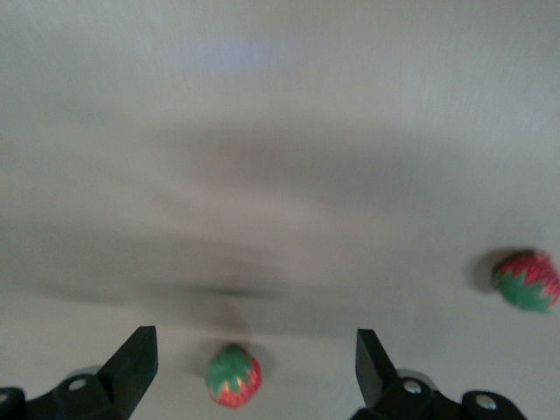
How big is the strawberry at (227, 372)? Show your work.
Physical size ≈ 3.1 cm
Edges: (213, 358), (251, 397)
Size in pixels = √((251 - 213)² + (397 - 358)²) = 54 px
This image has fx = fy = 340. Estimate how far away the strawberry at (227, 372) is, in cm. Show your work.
Distance from the camera = focal length · physical size / size in pixels = 340 · 3.1 / 54 = 19.5 cm
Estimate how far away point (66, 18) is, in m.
0.140
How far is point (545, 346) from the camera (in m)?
0.238
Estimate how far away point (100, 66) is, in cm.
14.7
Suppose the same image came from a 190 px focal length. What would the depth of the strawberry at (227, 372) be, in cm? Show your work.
Distance from the camera = focal length · physical size / size in pixels = 190 · 3.1 / 54 = 10.9 cm
